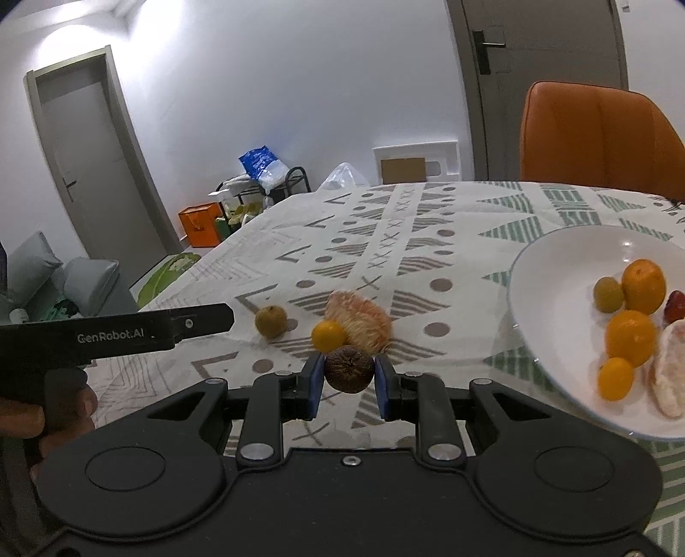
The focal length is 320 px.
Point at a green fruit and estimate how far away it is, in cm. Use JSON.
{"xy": [608, 294], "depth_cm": 17.8}
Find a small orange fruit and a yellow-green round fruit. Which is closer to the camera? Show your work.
Small orange fruit: pixel (328, 335), depth ≈ 22.9 cm
Yellow-green round fruit: pixel (271, 321), depth ≈ 25.6 cm
Depths: 22.9 < 25.6
Closer to the camera: small orange fruit
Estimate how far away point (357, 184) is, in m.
1.628
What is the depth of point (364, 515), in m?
0.041
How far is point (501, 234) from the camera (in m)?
0.307
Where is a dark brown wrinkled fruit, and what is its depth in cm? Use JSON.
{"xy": [349, 369], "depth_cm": 12.4}
